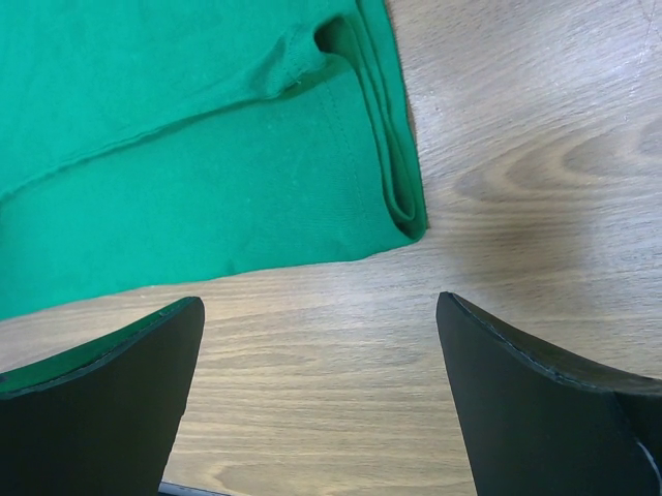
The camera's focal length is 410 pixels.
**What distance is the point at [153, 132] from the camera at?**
24.2 cm

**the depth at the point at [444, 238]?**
18.4 cm

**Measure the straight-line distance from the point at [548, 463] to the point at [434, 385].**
13.7 cm

